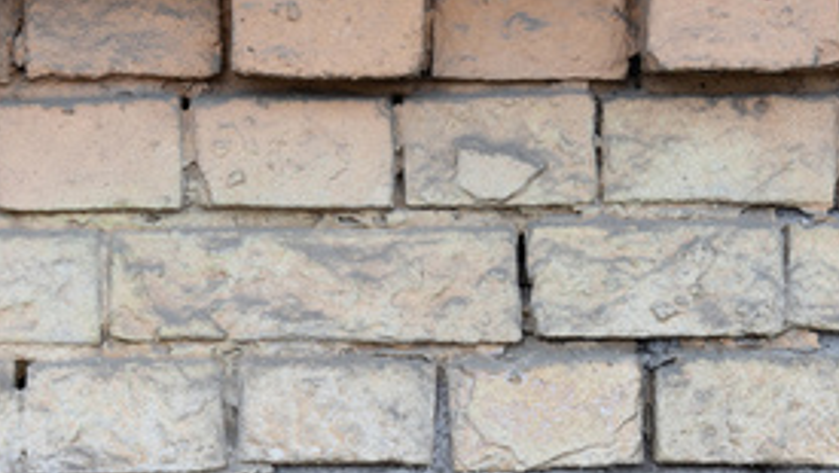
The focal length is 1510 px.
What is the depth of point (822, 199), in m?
0.944
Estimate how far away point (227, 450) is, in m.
0.953
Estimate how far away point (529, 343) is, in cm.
95.3
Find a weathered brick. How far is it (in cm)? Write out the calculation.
Pixel: (315, 285)
Endpoints: (111, 285), (520, 291)
Size in pixels = √((520 − 111)² + (291 − 285)²) = 409 px
True size ≈ 25.7 cm
Depth = focal length × true size / size in pixels = 1510 × 25.7 / 409 = 94.9 cm
